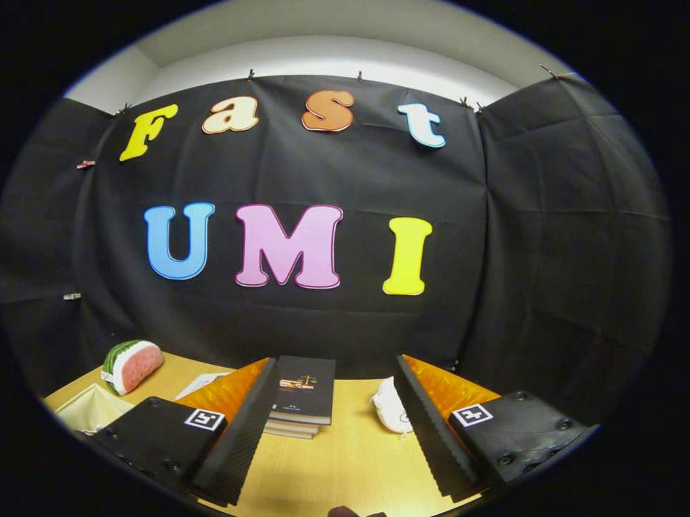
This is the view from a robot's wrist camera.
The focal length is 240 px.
Question: depth from camera for point <469, 332>
(Unit: mm) Use a full sentence.
Answer: Looking through the camera, point <469, 332> is about 916 millimetres away.

Question: depth from camera for point <402, 128>
(Unit: mm) Use a full sentence.
Answer: Looking through the camera, point <402, 128> is about 804 millimetres away.

Question: depth from camera for point <327, 397>
(Unit: mm) Use a full sentence.
Answer: Looking through the camera, point <327, 397> is about 426 millimetres away.

Question: depth from camera for point <355, 115>
(Unit: mm) Use a full sentence.
Answer: Looking through the camera, point <355, 115> is about 776 millimetres away.

Question: depth from camera for point <387, 143>
(Unit: mm) Use a full sentence.
Answer: Looking through the camera, point <387, 143> is about 799 millimetres away.

Question: depth from camera for point <455, 126>
(Unit: mm) Use a full sentence.
Answer: Looking through the camera, point <455, 126> is about 835 millimetres away.

Question: How far off is point <455, 126> from point <402, 128>, in mm? Use a full sentence.
Answer: A string stretched from point <402, 128> to point <455, 126> would measure 290 millimetres.

